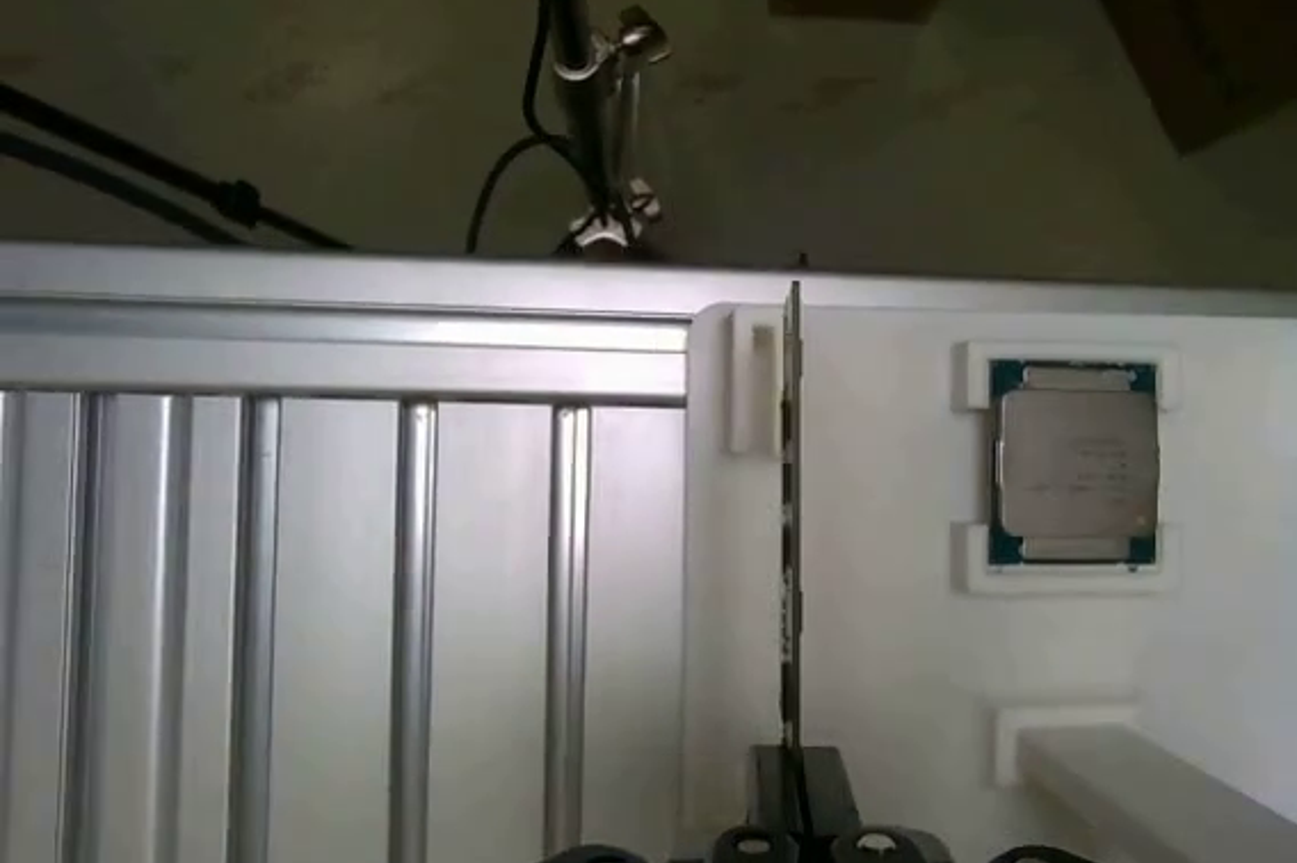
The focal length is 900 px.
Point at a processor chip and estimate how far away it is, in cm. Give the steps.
Pixel: (1078, 471)
Edges: (1075, 364), (1075, 562)
Apparent span = 562 - 364 = 198 px
Physical span ≈ 5.0 cm
Depth = focal length · physical span / apparent span = 900 · 5.0 / 198 = 22.7 cm
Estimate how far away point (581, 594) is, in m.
0.24
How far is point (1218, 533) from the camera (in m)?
0.24
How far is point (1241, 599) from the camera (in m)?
0.24
